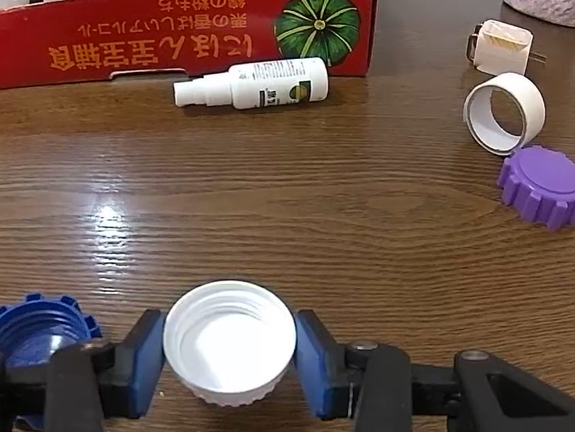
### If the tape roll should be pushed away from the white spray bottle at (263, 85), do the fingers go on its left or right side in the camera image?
left

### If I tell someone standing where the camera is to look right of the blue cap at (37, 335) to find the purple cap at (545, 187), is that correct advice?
yes

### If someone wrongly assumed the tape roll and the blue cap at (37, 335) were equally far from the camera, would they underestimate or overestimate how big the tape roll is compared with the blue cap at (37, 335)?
underestimate

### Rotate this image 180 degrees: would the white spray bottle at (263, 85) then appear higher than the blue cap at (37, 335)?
no

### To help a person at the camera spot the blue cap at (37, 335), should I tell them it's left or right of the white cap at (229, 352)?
left

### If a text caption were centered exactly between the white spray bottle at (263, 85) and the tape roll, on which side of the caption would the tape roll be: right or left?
right

